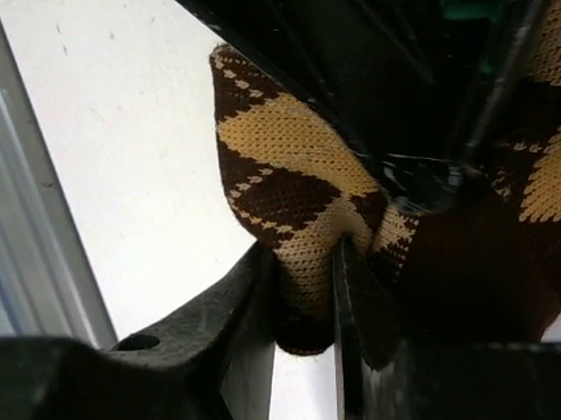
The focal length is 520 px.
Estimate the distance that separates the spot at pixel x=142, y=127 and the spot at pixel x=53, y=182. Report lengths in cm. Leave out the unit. 6.9
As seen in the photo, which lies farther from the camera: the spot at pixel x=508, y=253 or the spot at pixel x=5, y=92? spot at pixel x=5, y=92
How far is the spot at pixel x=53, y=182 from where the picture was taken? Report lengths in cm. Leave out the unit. 23.7
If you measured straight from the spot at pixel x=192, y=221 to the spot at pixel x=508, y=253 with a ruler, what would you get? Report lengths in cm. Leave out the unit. 11.5
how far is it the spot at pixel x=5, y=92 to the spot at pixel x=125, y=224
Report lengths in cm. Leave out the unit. 8.0
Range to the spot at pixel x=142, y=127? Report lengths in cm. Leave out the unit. 19.2
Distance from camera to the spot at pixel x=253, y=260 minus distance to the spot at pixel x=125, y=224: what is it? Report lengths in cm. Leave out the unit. -9.6
